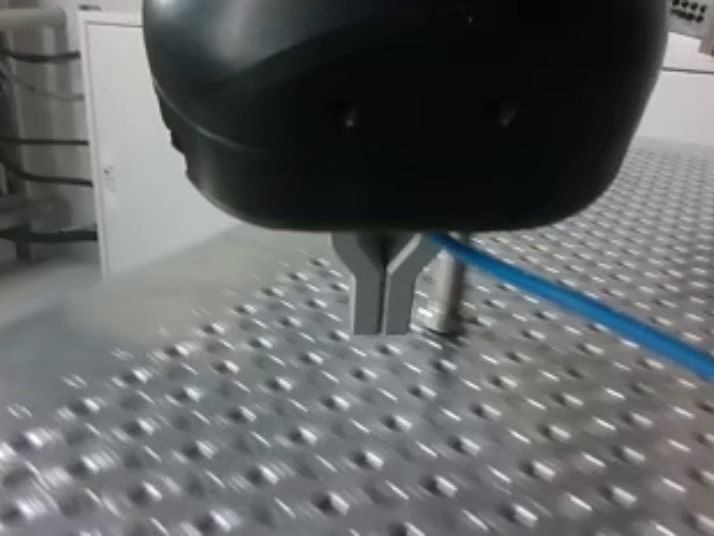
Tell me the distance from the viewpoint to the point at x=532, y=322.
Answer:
27.2 cm
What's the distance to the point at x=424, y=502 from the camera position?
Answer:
17.1 cm
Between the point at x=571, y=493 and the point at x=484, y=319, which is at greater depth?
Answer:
the point at x=484, y=319
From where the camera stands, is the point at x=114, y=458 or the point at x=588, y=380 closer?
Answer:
the point at x=114, y=458
